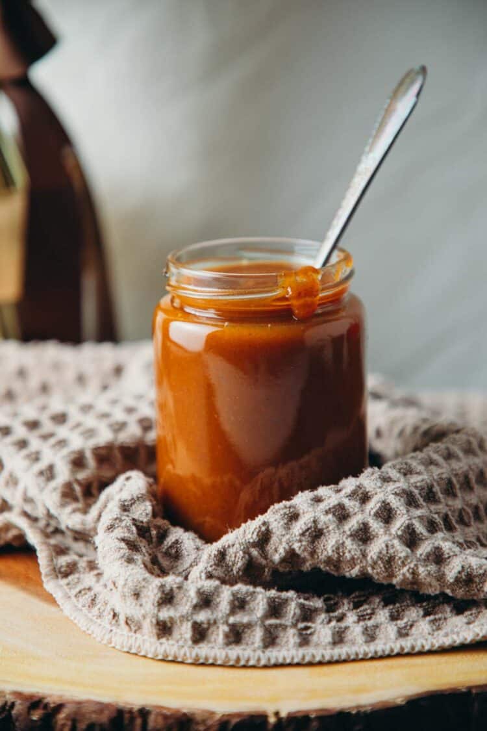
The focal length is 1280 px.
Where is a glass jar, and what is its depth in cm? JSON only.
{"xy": [256, 379], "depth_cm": 42.4}
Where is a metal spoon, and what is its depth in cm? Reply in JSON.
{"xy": [374, 156], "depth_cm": 43.8}
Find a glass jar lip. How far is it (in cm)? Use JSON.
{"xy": [249, 280], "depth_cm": 42.9}
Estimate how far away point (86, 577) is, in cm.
44.2
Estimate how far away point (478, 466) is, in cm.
46.3
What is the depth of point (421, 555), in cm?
41.1
